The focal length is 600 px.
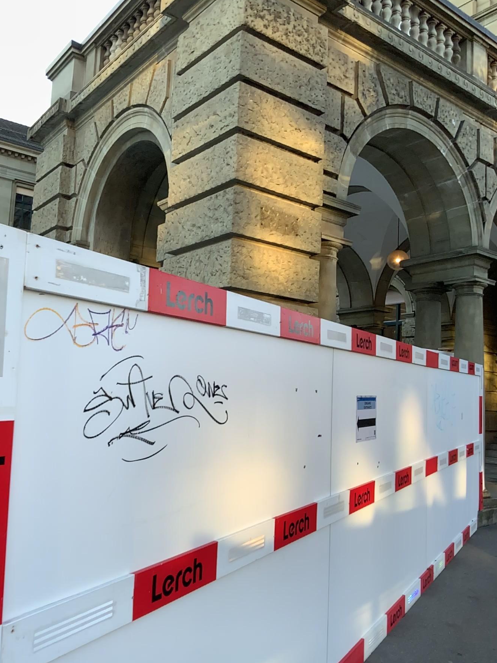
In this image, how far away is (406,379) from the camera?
4627mm

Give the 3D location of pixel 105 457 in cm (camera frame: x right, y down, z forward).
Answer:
(-44, 39, 184)

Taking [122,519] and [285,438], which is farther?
[285,438]

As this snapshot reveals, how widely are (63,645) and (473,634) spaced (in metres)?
3.60

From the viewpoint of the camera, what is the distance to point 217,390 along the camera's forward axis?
243cm

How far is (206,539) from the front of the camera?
2.34 metres

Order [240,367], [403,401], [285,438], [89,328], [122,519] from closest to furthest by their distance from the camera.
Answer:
[89,328] < [122,519] < [240,367] < [285,438] < [403,401]

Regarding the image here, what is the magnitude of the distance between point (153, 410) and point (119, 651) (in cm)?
76

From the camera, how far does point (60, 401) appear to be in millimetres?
1691

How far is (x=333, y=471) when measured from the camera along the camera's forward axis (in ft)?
11.4

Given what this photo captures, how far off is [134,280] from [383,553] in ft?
10.8

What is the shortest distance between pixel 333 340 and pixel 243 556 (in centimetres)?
135

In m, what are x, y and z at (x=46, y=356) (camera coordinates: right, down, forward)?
(-0.56, 0.07, 1.65)

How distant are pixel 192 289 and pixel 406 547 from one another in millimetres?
3507

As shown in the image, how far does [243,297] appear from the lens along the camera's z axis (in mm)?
2608

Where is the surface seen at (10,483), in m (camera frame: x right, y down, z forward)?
(-0.61, 0.39, 1.54)

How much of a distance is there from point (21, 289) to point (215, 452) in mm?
1137

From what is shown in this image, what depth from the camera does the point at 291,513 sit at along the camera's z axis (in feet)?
9.75

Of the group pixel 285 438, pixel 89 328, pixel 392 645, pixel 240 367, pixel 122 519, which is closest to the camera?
pixel 89 328

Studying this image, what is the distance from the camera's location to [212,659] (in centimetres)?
236

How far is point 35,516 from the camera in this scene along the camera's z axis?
5.25 feet

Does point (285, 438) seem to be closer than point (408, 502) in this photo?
Yes
